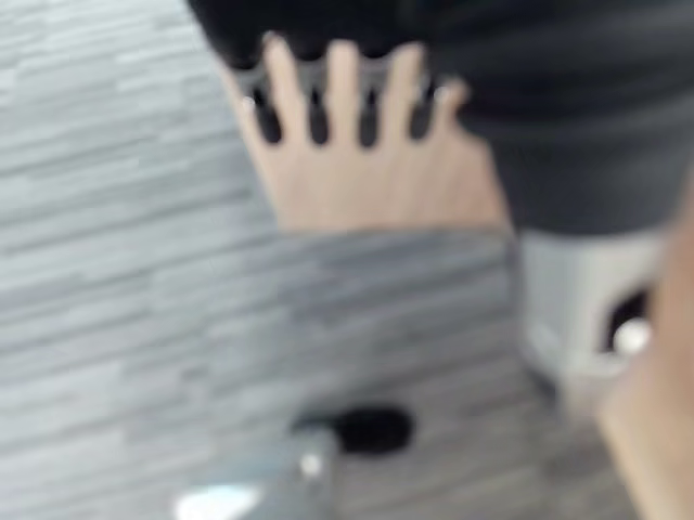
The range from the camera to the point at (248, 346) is 22 in.
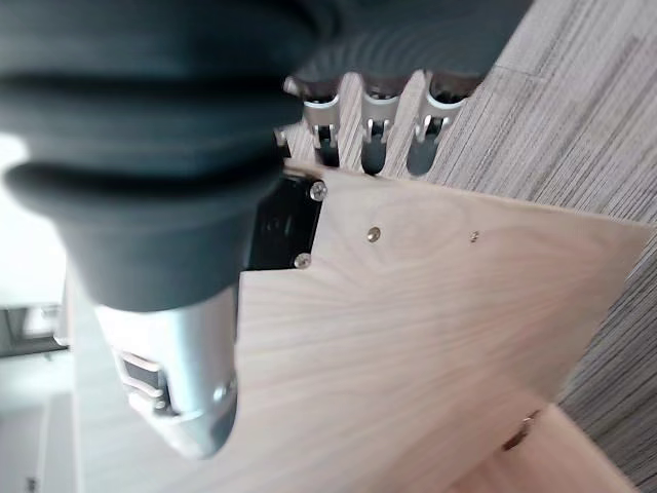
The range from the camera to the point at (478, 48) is 3 in.
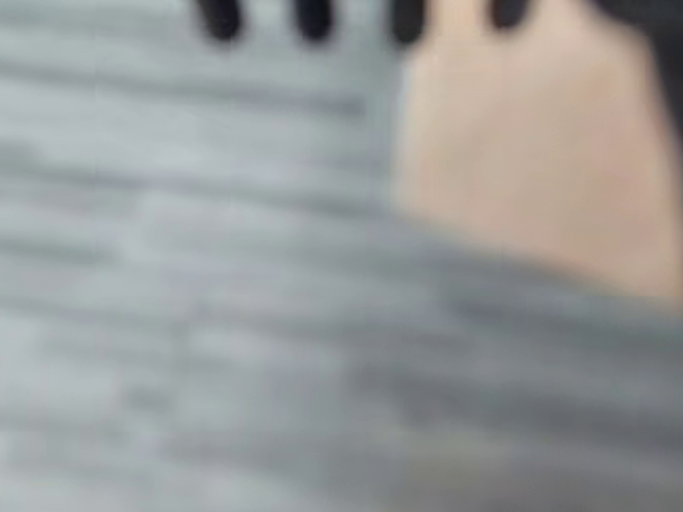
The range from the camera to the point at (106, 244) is 26 in.
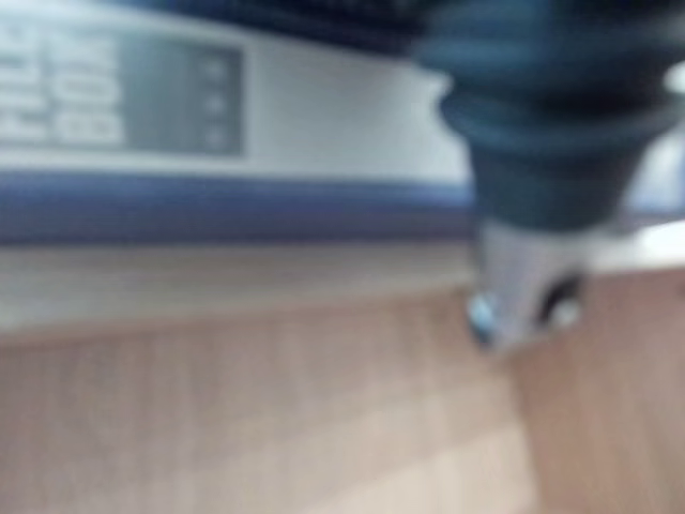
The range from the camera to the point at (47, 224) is 5 in.
